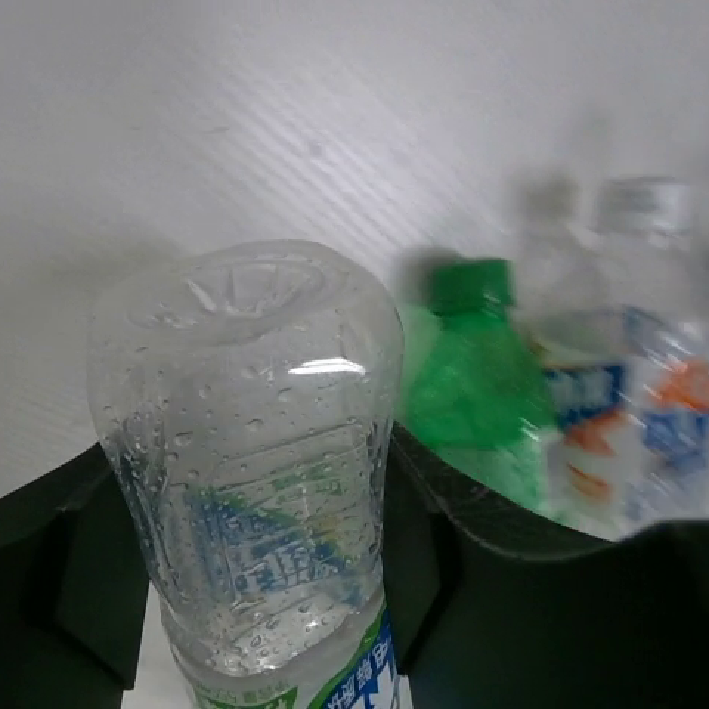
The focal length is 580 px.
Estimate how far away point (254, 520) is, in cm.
13.1
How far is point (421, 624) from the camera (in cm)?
9.0
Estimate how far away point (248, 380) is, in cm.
13.2
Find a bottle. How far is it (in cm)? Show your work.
Location: (476, 405)
Endpoints: (410, 384), (546, 386)
Apparent size = √((546 − 410)² + (386 − 384)²) = 136 px
True size ≈ 5.0 cm
Distance = focal length × true size / apparent size = 580 × 5.0 / 136 = 21.3 cm
